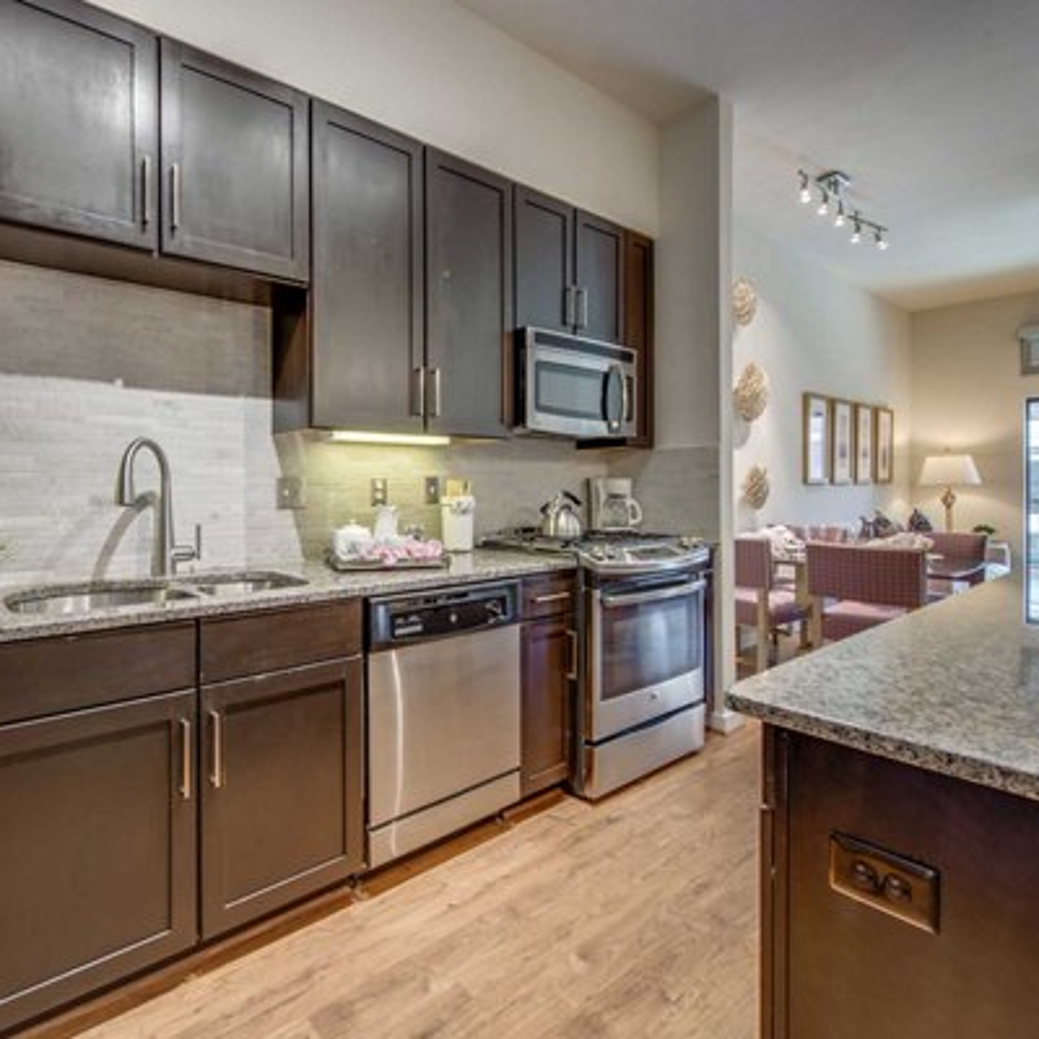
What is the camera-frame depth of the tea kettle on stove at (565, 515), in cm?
310.2
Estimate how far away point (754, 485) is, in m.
4.977
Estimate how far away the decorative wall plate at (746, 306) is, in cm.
485.0
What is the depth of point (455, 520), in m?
2.809
